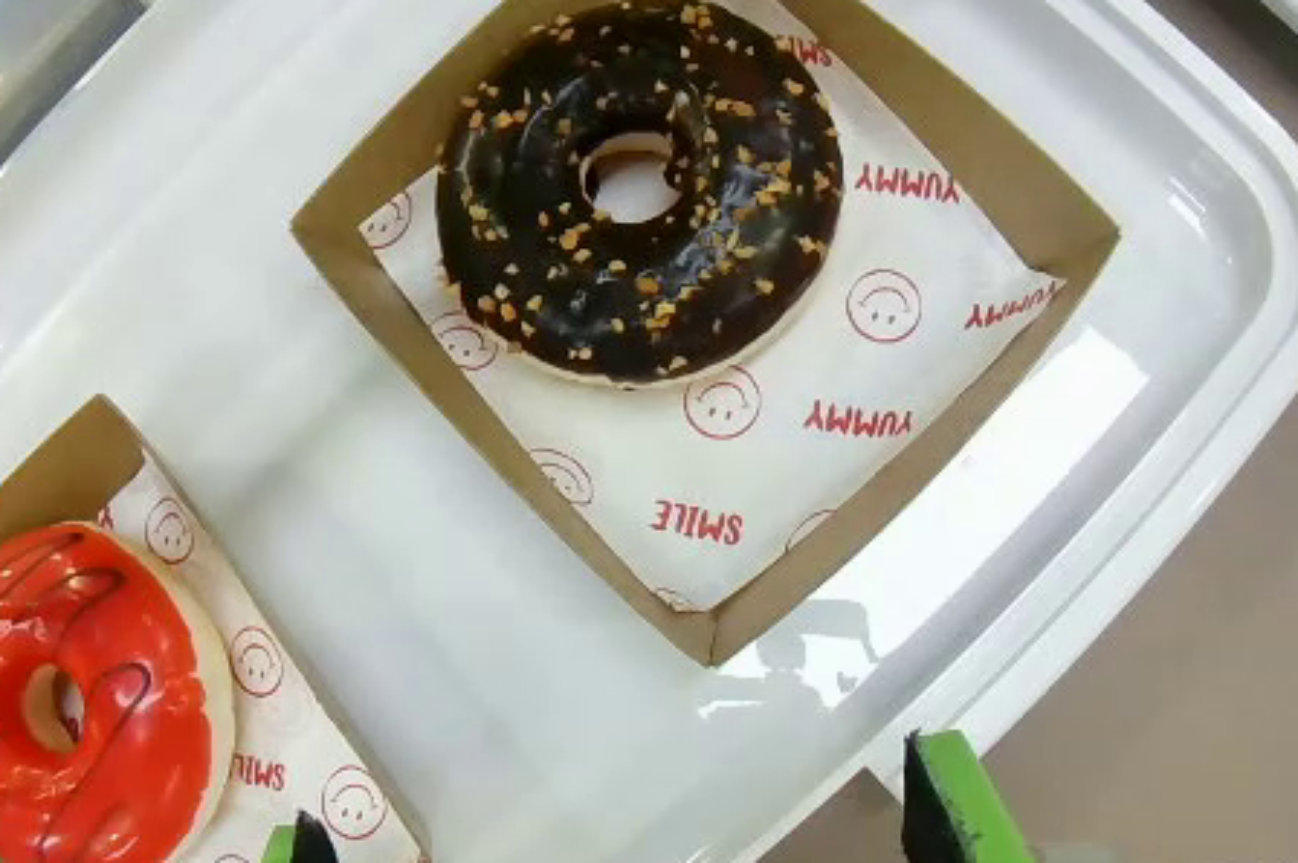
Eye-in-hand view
> In pixel coordinates, is x of the red-glazed donut @ (91,815) minus x of the dark sprinkled donut @ (624,302) positive or negative?
Negative
> A bar sliding in from the right side of the image would reach which one last, the red-glazed donut @ (91,815) or the dark sprinkled donut @ (624,302)?
The red-glazed donut
